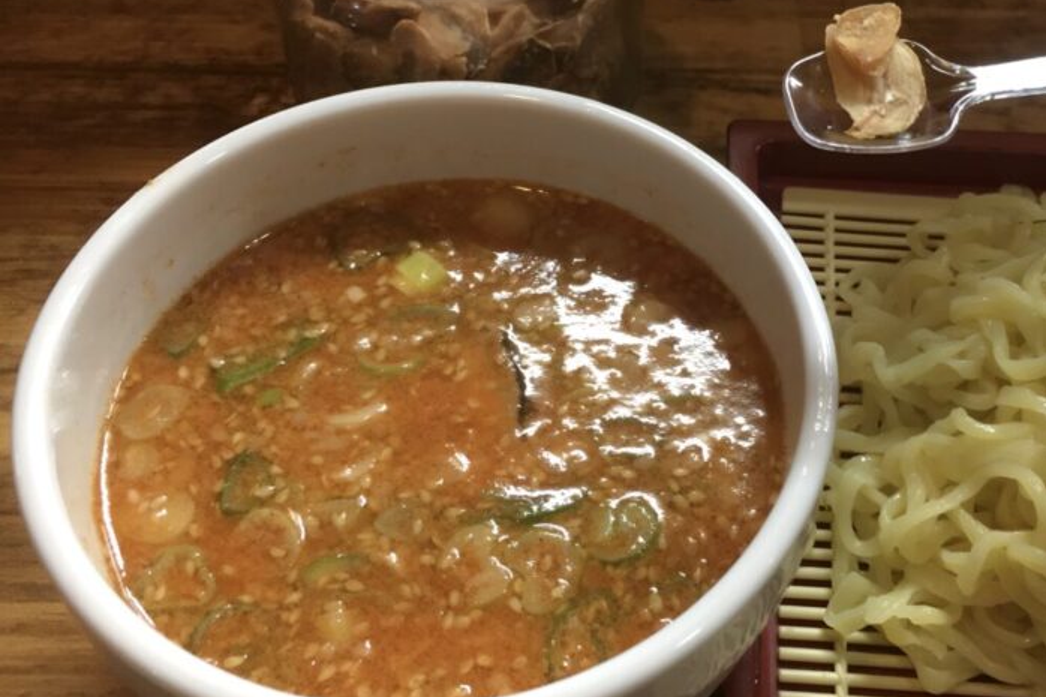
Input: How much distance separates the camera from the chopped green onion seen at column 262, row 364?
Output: 0.350 m
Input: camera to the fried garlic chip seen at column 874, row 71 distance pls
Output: 0.373 m
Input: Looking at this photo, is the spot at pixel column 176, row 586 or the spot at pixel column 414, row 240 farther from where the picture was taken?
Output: the spot at pixel column 414, row 240
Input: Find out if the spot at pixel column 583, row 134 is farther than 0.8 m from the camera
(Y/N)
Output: N
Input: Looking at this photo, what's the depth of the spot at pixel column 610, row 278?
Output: 0.367 m
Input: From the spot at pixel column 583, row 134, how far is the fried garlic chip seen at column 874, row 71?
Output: 0.057 m
